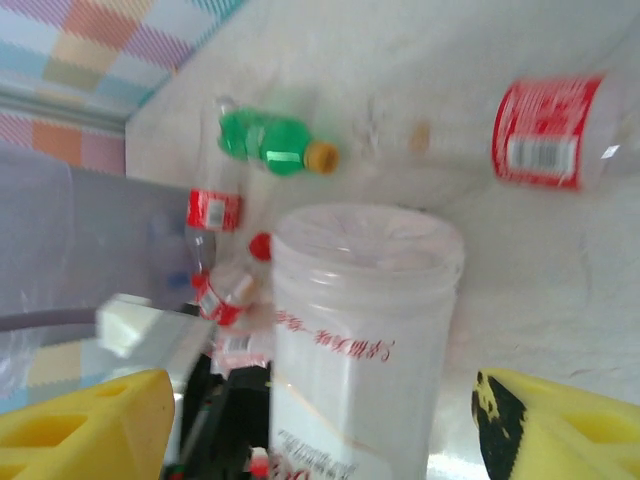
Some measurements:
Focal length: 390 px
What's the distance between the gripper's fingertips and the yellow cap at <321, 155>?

29.3 centimetres.

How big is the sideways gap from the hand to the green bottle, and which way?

Left 3.9 centimetres.

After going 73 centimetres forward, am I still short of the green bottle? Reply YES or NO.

NO.

